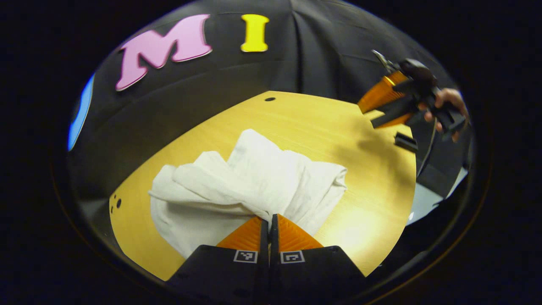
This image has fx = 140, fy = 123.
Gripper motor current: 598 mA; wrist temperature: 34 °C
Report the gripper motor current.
The gripper motor current is 598 mA.
Which sits closer to the camera, the spot at pixel (180, 85) or the spot at pixel (257, 65), in this frame?
the spot at pixel (180, 85)
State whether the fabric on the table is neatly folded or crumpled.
Crumpled.
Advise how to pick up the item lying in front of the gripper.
Pinch a raised fold gently.
Distance of the black cloth wall seen at (237, 72) relative to the spot at pixel (180, 85)?
8.9 inches
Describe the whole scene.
A crumpled white cloth lies on a light wooden table in front of a gripper with black and orange jaws. A hand holds another black and orange gripper at the right. Dark fabric hangs behind the table, with a pink letter M, a yellow letter I and part of a blue shape on it.
